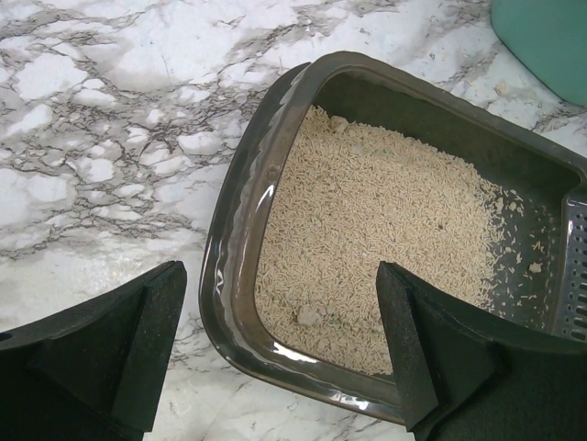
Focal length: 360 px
Taking the litter box at (235, 230) as the closer one, how much farther is the beige litter at (367, 220)?
A) 2.9 inches B) 4.4 inches
Answer:
B) 4.4 inches
Please identify which of the spot at (479, 250) and the spot at (242, 277) is nearest the camera.
A) the spot at (479, 250) B) the spot at (242, 277)
Answer:
B) the spot at (242, 277)
Ranking the spot at (466, 265) and the spot at (122, 344) by distance from the camera, which comes out farther?
A) the spot at (122, 344) B) the spot at (466, 265)
Answer:
B) the spot at (466, 265)
For the log: distance between the spot at (242, 277) and the litter box at (235, 230)?
A) 0.6 inches B) 1.2 inches C) 2.4 inches
Answer:
B) 1.2 inches
Along the viewing direction, how far away is the spot at (548, 134)?
A) 4.2 inches B) 8.1 inches C) 30.5 inches D) 15.7 inches
Answer:
D) 15.7 inches
how far is it the spot at (122, 344) to the beige litter at (367, 220)
A) 22.4 inches B) 10.6 inches C) 7.3 inches D) 15.4 inches
Answer:
B) 10.6 inches
